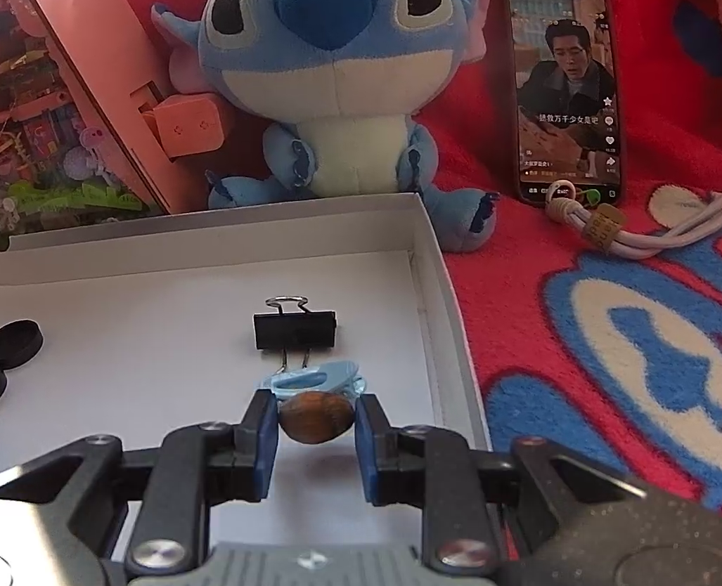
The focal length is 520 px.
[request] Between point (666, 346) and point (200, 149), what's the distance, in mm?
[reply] Somewhere around 269 mm.
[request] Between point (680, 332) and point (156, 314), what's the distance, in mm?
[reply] Somewhere around 252 mm.
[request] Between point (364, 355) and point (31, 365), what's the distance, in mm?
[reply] Somewhere around 163 mm.
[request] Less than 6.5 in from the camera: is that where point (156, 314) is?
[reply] no
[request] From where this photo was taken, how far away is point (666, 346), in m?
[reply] Close to 0.201 m.
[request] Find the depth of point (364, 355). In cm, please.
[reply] Approximately 21.6 cm.
